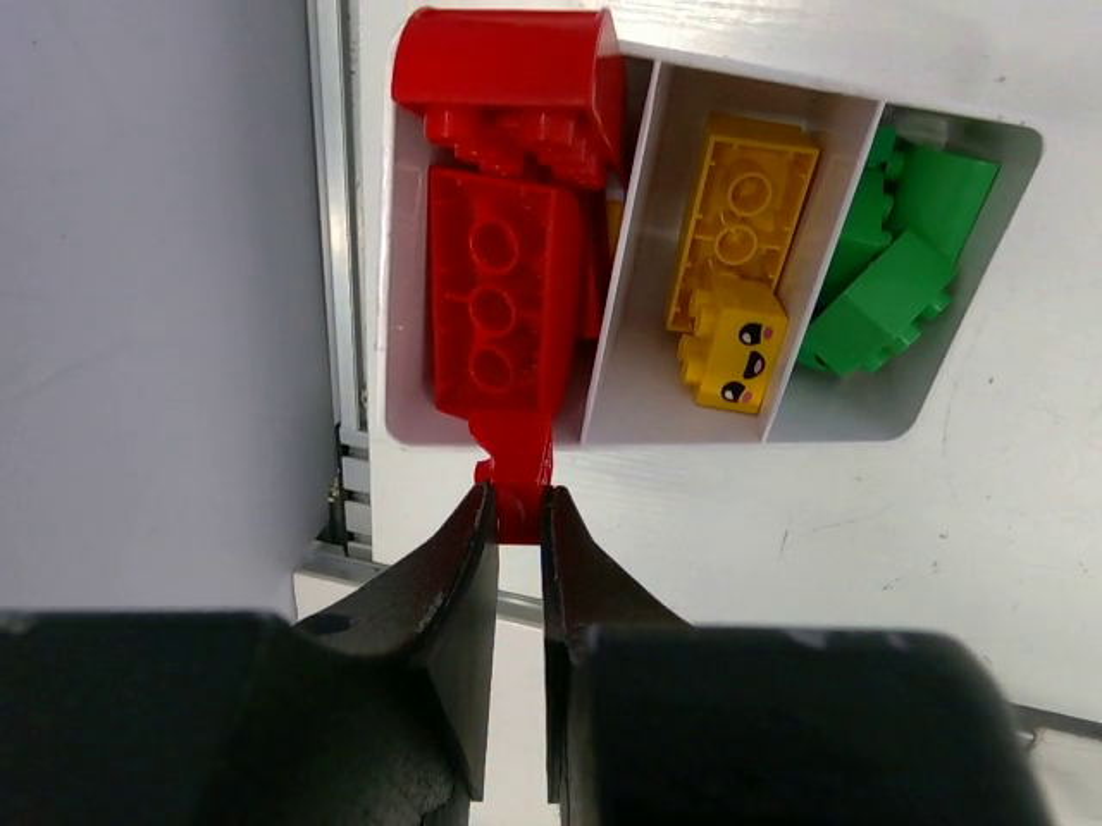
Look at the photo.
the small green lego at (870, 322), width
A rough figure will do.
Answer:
2cm
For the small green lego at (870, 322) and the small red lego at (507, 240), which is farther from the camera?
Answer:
the small green lego
